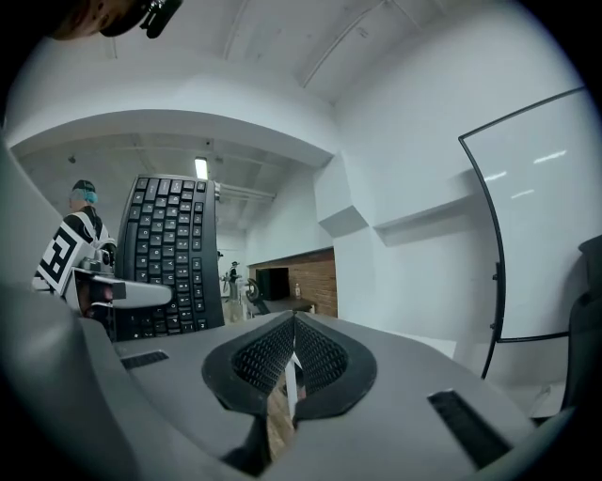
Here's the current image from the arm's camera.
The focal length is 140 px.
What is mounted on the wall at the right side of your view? A whiteboard
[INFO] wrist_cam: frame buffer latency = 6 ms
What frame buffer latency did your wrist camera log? The logged frame buffer latency was 6 ms.
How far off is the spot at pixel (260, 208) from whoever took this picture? About 4.01 m.
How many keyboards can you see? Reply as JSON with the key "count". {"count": 1}
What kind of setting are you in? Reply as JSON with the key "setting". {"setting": "indoor room with white walls"}
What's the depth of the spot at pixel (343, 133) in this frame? About 1.23 m.
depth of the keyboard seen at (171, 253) About 0.16 m.
